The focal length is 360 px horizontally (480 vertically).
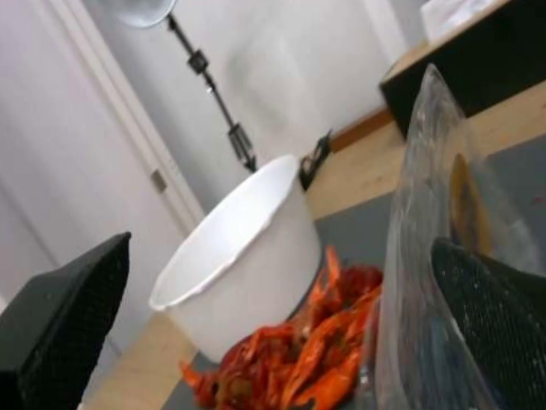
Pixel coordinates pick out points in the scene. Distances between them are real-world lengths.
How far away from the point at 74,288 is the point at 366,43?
0.626m

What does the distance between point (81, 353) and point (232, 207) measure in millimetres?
476

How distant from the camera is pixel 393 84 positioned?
1.621 ft

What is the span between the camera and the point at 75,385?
0.081m

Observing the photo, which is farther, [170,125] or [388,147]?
[170,125]

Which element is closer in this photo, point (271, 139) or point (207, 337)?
point (207, 337)

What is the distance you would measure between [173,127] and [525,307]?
1053 millimetres

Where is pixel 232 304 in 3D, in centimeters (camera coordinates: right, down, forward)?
(-4.2, 7.7, 36.7)

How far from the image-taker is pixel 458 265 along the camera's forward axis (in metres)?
0.108

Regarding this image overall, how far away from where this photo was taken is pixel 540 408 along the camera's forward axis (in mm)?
79

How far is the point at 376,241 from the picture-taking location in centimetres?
40.5

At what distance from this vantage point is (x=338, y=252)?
0.441m

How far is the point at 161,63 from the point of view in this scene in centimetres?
96.6

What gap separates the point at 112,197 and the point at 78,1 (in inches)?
14.23

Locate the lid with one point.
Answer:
(410, 272)

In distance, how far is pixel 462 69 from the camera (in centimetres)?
44.7

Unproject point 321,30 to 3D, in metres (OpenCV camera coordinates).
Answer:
(0.085, -0.237, 0.675)

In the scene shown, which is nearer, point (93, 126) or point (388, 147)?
point (388, 147)
